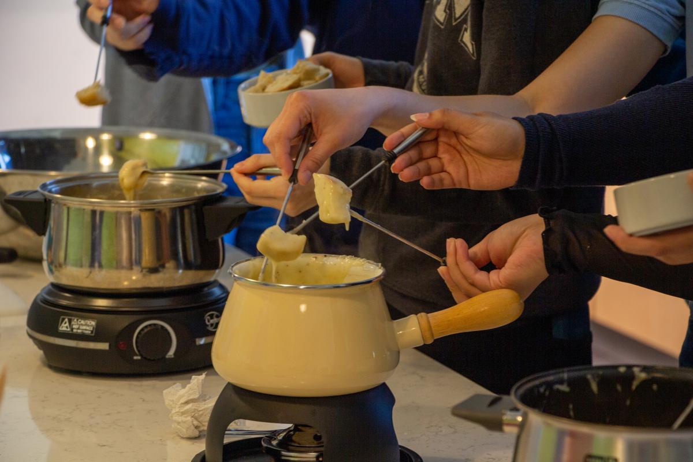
**real length of the stainless steel pot at (131, 231)?**
approximately 0.9 ft

**The cream enamel fondue pot at (330, 326): how long?**
approximately 0.9 ft

**If you measured the melted cheese in pot at (317, 270) with a tape, what would you get along its longest side?**
approximately 0.5 ft

**How far from the camera would you say the fondue fork at (291, 183) is?**
approximately 4.4 ft

